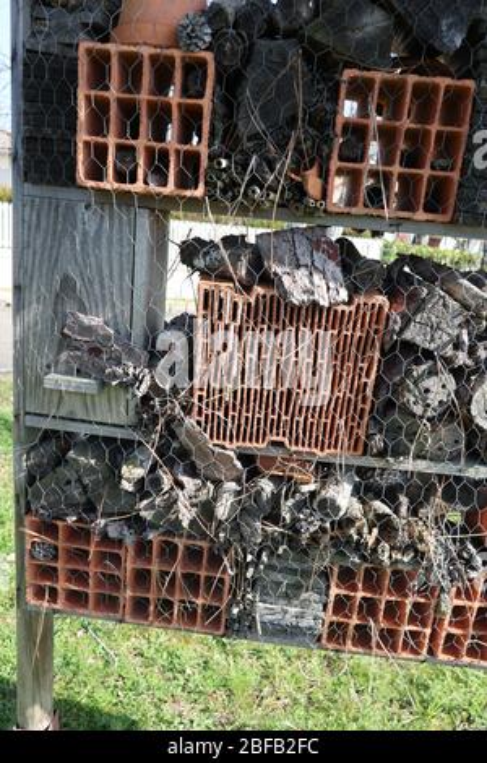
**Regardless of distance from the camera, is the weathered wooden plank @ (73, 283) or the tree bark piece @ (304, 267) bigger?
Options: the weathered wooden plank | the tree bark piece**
the weathered wooden plank

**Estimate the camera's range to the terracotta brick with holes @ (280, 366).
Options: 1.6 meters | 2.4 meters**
1.6 meters

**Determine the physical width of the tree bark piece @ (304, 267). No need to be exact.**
0.1 meters

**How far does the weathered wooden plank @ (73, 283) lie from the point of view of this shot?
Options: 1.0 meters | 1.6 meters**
1.6 meters

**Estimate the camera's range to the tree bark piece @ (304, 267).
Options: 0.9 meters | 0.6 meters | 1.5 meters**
1.5 meters

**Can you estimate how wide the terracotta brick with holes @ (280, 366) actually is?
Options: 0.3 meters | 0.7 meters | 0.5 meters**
0.3 meters

